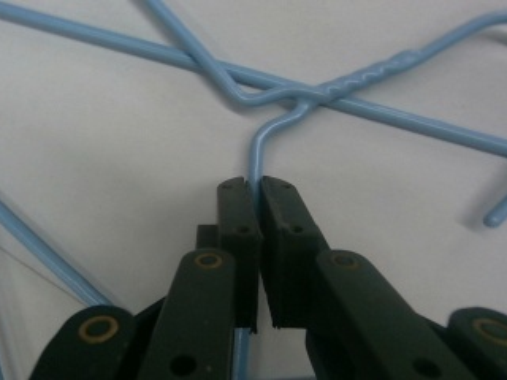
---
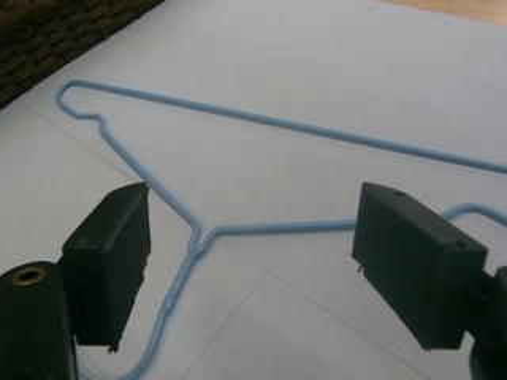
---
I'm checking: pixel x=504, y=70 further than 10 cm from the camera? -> Yes.
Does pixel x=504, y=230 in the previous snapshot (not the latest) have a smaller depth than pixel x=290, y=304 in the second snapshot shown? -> Yes.
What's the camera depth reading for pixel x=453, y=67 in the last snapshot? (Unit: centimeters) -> 28.3 cm.
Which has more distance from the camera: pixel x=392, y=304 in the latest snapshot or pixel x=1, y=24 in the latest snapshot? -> Pixel x=1, y=24 in the latest snapshot.
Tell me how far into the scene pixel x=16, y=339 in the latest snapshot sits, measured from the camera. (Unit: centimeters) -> 4.9 cm.
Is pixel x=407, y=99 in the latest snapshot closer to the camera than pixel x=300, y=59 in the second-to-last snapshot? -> No.
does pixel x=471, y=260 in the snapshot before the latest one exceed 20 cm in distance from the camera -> No.
